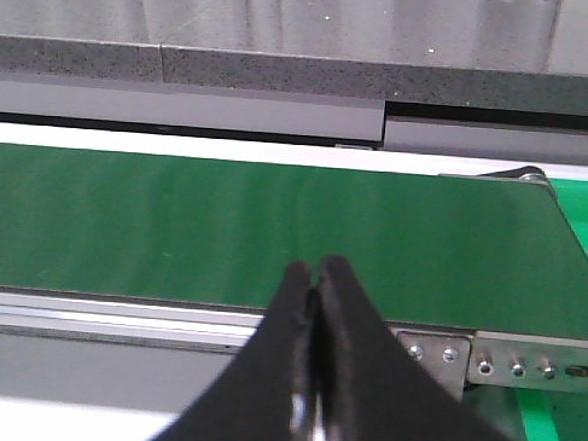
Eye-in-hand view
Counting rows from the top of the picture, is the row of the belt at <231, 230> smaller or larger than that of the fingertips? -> The row number is smaller for the belt at <231, 230>.
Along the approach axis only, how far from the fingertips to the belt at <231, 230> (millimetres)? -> That'd be 205 millimetres.
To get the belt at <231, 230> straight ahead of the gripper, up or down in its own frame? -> It's down.
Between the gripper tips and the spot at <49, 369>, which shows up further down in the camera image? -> The spot at <49, 369> is further down in the camera image.
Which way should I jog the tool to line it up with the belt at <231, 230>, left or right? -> It's left for the belt at <231, 230>.
